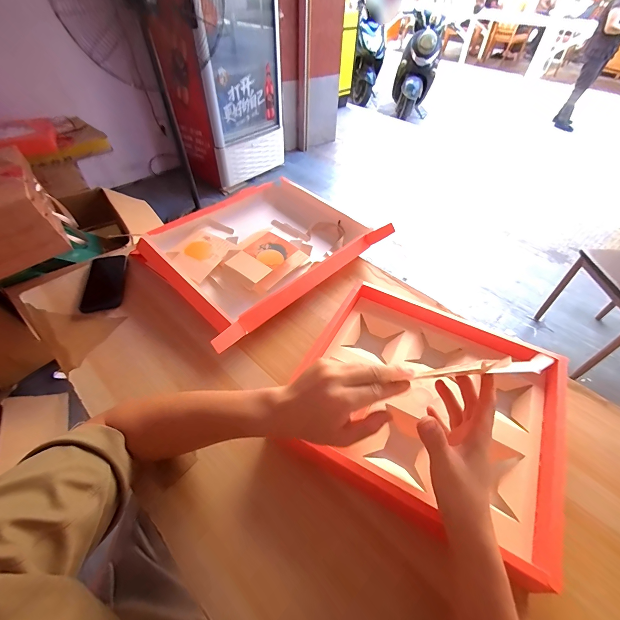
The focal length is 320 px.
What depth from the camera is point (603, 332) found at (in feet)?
5.47

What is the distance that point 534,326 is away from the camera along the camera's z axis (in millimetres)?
1687

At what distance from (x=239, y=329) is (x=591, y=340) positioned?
74.66 inches

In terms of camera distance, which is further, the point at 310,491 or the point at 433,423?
the point at 310,491

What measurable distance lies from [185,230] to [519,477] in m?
0.78

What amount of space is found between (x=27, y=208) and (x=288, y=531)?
112.4cm

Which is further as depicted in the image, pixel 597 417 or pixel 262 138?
pixel 262 138

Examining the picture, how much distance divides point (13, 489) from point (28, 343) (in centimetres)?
137.5

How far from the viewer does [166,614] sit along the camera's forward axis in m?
0.43

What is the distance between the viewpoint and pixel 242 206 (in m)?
0.85

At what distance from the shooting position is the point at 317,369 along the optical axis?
357 millimetres

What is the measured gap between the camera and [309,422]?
0.35m

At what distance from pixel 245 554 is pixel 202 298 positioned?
0.45m

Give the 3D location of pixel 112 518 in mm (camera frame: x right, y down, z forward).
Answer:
(-229, 242, 366)

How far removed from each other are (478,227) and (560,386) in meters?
2.23

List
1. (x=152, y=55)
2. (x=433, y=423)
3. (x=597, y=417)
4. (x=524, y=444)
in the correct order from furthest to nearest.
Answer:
1. (x=152, y=55)
2. (x=597, y=417)
3. (x=524, y=444)
4. (x=433, y=423)

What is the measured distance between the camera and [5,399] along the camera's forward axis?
1.21 meters

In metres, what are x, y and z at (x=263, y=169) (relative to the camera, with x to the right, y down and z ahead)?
(-0.395, -1.184, 2.660)

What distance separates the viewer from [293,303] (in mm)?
627

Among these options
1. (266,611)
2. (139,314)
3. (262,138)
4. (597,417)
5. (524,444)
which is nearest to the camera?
(266,611)

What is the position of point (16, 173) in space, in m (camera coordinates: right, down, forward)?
(-0.963, -0.447, 1.037)

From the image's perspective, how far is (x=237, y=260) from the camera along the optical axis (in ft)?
2.15

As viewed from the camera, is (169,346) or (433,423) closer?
(433,423)
